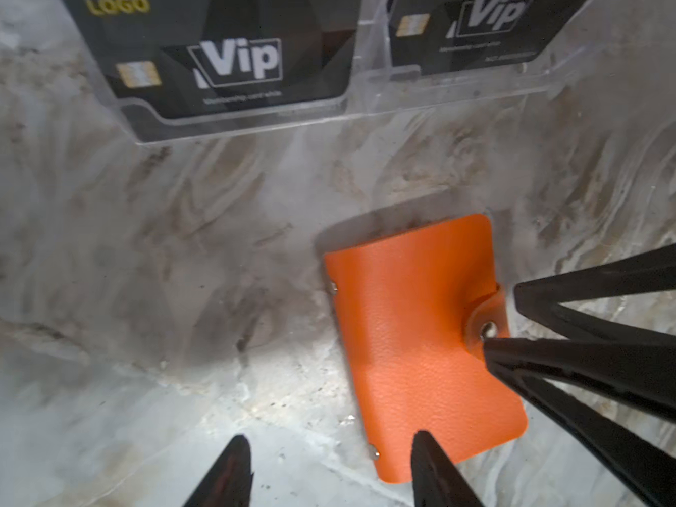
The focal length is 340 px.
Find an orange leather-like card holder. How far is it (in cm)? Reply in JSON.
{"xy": [412, 281], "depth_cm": 15.2}
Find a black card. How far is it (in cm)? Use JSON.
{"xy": [203, 39], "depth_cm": 10.9}
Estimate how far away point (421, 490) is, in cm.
8.4
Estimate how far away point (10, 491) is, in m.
0.139
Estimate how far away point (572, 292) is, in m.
0.128
